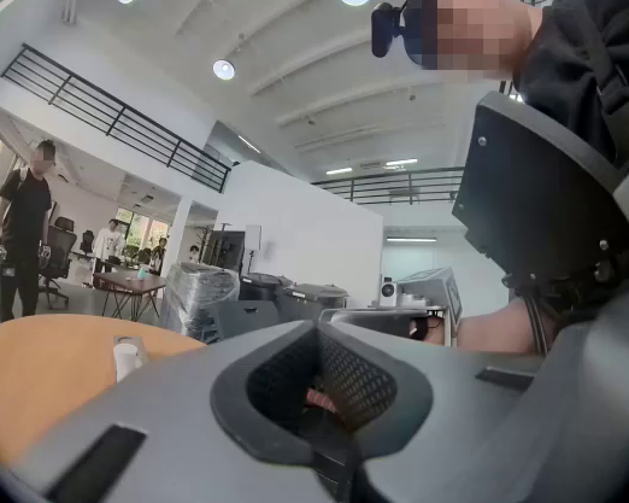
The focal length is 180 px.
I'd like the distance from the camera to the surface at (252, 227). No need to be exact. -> around 365 cm
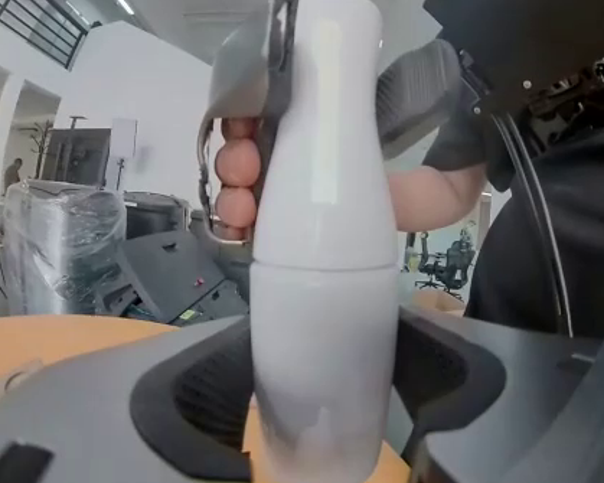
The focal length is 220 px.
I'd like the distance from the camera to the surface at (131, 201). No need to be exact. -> around 181 cm
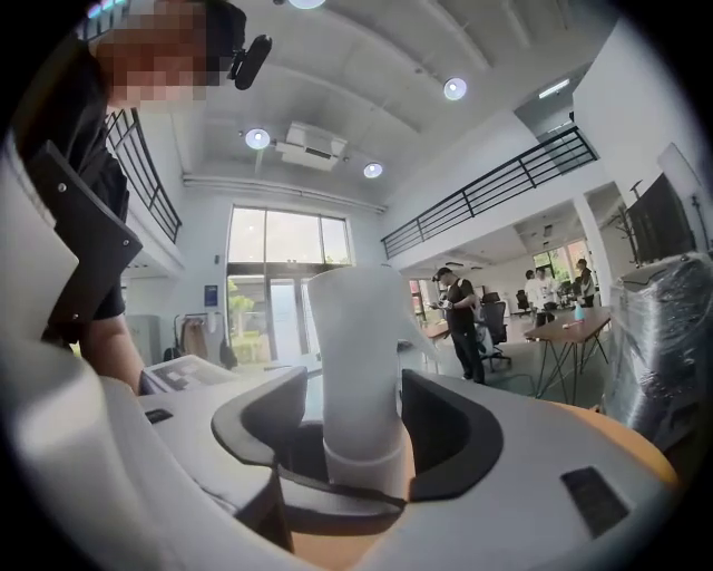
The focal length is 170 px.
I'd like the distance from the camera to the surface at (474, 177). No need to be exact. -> around 395 cm
